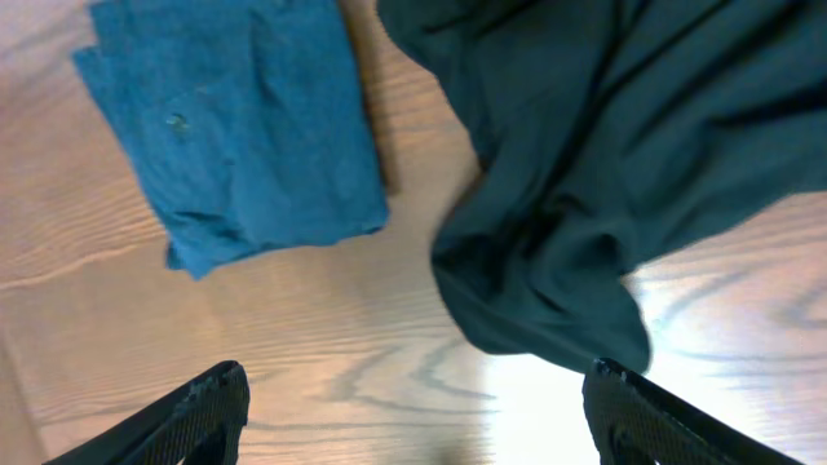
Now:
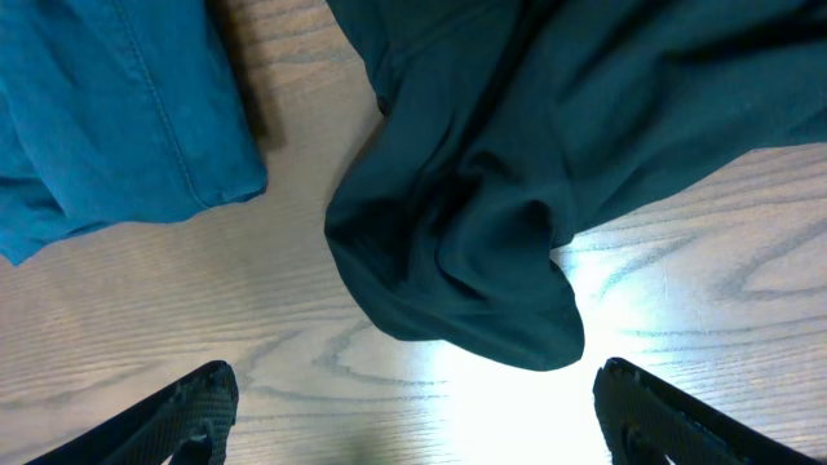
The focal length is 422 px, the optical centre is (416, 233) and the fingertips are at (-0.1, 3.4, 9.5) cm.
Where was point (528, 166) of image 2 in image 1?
[601, 204]
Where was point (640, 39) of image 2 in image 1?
[687, 109]
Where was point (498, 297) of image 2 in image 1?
[576, 310]
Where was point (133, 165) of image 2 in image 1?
[306, 203]
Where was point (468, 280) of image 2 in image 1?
[552, 296]
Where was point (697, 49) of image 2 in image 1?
[737, 115]
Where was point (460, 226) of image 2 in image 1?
[546, 251]
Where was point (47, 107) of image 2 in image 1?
[256, 163]
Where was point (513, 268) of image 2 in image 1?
[589, 286]
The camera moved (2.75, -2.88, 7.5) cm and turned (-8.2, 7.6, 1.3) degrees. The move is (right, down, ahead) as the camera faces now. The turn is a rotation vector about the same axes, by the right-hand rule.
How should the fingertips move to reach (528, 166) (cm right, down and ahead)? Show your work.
In image 1: (601, 204)
Lens distortion: small, but there's too little parallax to triangulate reliably
Depth by eye ~ 23.2 cm
Right of the camera = (x - centre x) * depth / focal length = (528 - 416) * 23.2 / 422 = 6.2 cm
Down from the camera = (y - centre y) * depth / focal length = (166 - 233) * 23.2 / 422 = -3.7 cm
From the fingertips = (right, down, depth) - fingertips = (6.2, -3.7, 23.2) - (-0.1, 3.4, 9.5) = (6.3, -7.1, 13.7) cm
If I closed now, would that point be between the fingertips? no
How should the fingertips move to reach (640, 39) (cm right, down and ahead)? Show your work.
In image 1: (687, 109)
Lens distortion: small, but there's too little parallax to triangulate reliably
Depth by eye ~ 23.3 cm
Right of the camera ~ 12.5 cm
Down from the camera ~ -10.9 cm
From the fingertips = (right, down, depth) - fingertips = (12.5, -10.9, 23.3) - (-0.1, 3.4, 9.5) = (12.6, -14.3, 13.8) cm
If I closed now, would that point be between the fingertips? no
